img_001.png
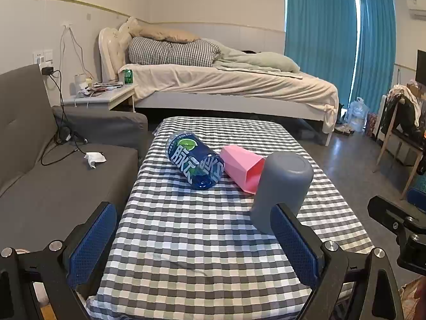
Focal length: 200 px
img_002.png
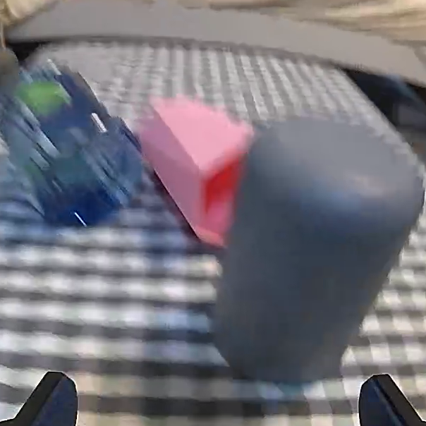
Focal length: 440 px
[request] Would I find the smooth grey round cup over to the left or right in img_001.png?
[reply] right
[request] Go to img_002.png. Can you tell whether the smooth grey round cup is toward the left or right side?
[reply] right
